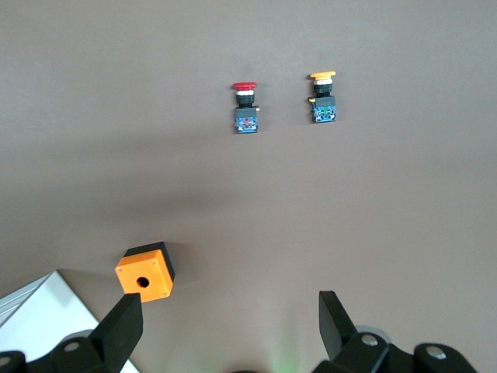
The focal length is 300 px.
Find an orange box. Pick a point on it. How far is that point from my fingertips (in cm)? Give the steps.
Where the fingertips would meet: pixel (230, 297), depth ≈ 16.4 cm
Orange box: pixel (144, 272), depth ≈ 50.4 cm
Forward = object depth − fingertip depth = 50.4 − 16.4 = 34.0 cm
Right of the fingertips ≈ -16.7 cm
Down from the fingertips ≈ 8.3 cm
Straight-line distance = √(forward² + right² + down²) = √(34.0² + (-16.7)² + 8.3²) = 38.8 cm
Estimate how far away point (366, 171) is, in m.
0.533
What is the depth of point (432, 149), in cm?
52.7
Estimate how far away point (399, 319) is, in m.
0.636
